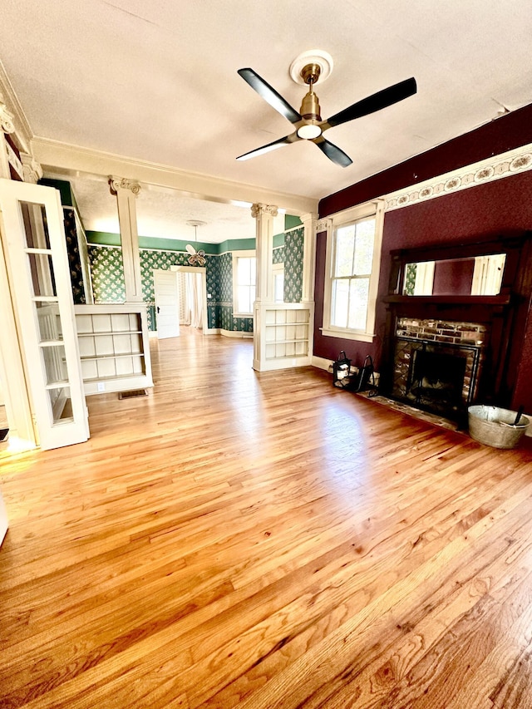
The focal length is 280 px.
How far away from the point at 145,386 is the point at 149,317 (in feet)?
16.5

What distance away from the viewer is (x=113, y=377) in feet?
13.3

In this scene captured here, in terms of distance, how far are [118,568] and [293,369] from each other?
410 cm

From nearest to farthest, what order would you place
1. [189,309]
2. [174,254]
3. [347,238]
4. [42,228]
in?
[42,228] → [347,238] → [174,254] → [189,309]

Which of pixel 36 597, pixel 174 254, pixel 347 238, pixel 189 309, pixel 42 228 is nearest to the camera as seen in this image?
pixel 36 597

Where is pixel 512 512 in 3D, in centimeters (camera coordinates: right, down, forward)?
(154, 99, 175)

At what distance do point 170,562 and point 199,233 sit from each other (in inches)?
320

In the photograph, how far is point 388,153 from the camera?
3.33m

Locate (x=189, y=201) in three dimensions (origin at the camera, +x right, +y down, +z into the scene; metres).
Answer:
(-1.41, -2.84, 5.22)

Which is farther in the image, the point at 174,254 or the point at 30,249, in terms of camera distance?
the point at 174,254

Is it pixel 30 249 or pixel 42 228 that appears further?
pixel 42 228

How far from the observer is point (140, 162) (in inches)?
141

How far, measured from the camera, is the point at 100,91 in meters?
2.36

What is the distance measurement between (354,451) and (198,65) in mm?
3271

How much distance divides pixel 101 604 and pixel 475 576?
1.72 meters

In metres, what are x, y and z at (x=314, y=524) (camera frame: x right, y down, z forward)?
(0.29, 1.00, 1.65)

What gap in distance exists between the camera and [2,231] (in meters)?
2.09

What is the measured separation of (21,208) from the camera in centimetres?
215

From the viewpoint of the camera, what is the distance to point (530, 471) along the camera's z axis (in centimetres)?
217

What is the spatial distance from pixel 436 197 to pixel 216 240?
6.94 meters

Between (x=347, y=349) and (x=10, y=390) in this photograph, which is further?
(x=347, y=349)

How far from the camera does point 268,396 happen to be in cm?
375

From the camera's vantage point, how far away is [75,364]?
2432mm
